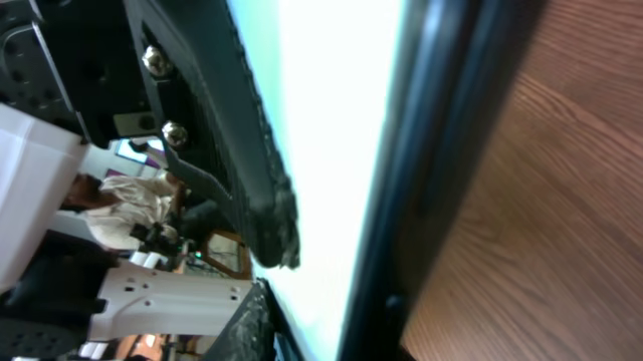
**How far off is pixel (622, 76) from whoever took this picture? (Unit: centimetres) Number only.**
33.3

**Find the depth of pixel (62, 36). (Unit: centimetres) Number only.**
9.8

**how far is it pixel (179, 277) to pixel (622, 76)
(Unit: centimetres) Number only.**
51.4

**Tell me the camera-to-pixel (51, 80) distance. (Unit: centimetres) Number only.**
16.4

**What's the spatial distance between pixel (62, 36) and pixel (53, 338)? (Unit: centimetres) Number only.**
30.6

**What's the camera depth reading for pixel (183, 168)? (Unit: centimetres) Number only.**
9.1

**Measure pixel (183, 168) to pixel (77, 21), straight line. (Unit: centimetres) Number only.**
5.3

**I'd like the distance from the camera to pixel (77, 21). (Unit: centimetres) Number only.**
9.3

